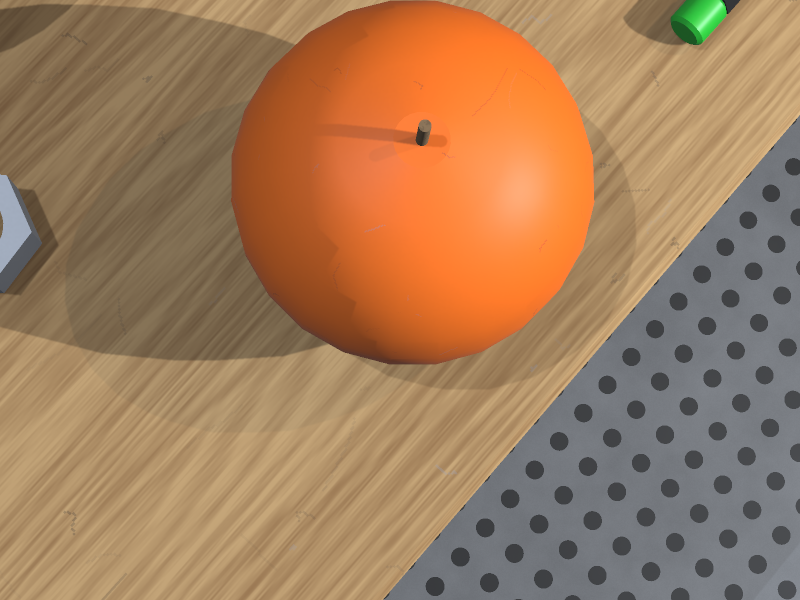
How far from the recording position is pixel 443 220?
1.005 feet

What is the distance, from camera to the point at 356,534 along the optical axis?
366 mm

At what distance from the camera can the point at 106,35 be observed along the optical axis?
38.3 centimetres

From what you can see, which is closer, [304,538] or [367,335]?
[367,335]

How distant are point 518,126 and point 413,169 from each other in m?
0.024

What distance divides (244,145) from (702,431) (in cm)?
82.0

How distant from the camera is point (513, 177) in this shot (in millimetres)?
310

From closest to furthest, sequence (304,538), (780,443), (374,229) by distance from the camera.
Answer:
(374,229) → (304,538) → (780,443)

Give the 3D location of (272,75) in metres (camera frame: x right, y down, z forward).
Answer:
(-0.027, -0.047, 0.328)

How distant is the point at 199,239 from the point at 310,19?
0.062 meters

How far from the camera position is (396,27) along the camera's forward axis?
12.52 inches

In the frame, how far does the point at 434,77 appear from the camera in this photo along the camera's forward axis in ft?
1.018

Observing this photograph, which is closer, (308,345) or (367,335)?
(367,335)

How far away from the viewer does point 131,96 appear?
0.381 m

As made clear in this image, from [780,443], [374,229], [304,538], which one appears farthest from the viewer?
[780,443]

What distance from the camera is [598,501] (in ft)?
3.567

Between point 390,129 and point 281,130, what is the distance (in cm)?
2.4

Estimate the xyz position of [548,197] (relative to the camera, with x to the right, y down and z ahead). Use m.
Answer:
(0.030, -0.021, 0.315)

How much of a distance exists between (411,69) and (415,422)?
0.096m

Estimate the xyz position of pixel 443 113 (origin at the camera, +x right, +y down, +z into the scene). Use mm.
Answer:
(9, -37, 308)

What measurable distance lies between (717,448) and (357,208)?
0.832 metres

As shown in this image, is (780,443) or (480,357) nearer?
(480,357)

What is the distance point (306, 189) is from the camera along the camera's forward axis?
31.0cm
